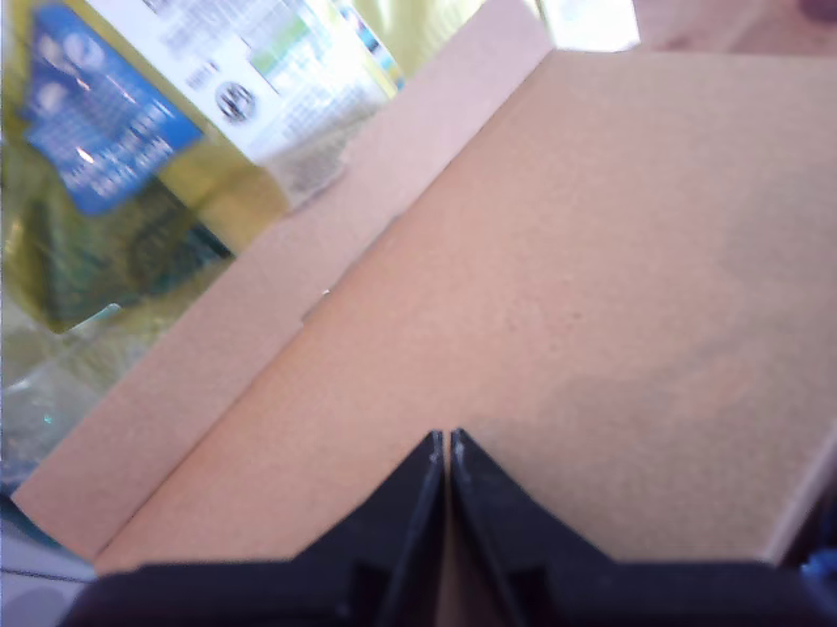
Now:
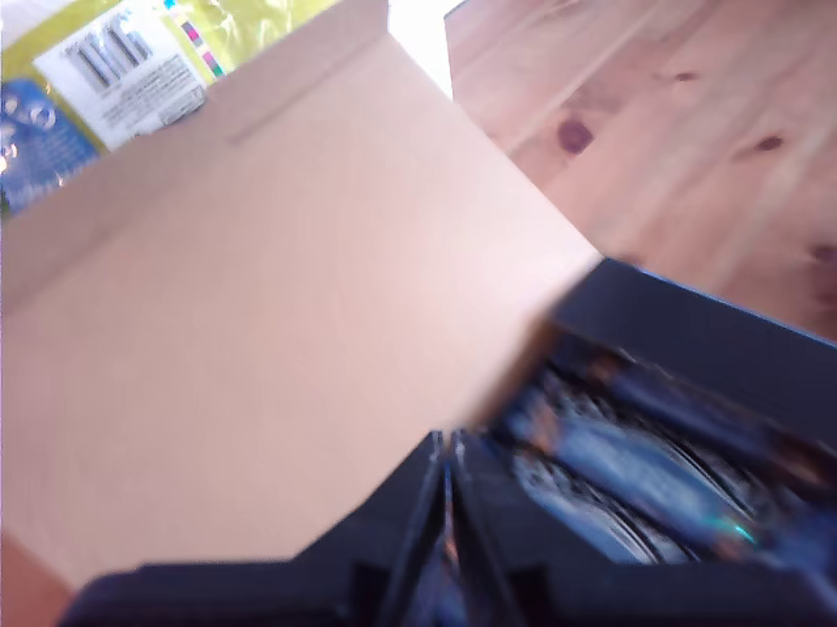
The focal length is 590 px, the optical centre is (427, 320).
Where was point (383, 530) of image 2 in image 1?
on the gripper
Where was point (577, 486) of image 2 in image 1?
out of view
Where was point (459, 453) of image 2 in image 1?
on the gripper
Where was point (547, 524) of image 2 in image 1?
on the gripper
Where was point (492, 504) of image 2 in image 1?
on the gripper
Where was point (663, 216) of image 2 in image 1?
out of view
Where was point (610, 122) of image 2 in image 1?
out of view
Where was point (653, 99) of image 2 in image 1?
out of view
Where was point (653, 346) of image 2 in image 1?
out of view
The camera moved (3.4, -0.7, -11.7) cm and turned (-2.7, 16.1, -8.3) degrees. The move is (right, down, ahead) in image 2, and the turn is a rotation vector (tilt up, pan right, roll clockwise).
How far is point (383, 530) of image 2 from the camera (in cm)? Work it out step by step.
In image 1: it moves with the camera, so can't triangulate
Estimated depth ≈ 8.7 cm
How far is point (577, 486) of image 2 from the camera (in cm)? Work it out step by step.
In image 1: out of view, so can't triangulate
Estimated depth ≈ 23.6 cm
